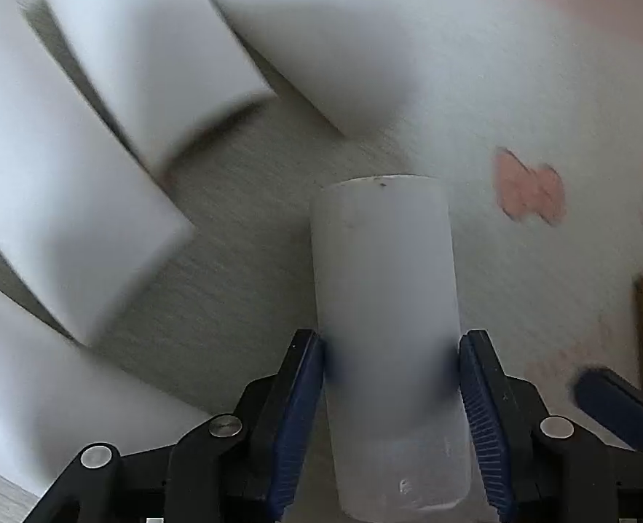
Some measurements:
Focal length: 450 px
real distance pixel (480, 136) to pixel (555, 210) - 62 millimetres
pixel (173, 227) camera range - 102 millimetres
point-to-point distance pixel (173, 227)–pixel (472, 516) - 168 millimetres
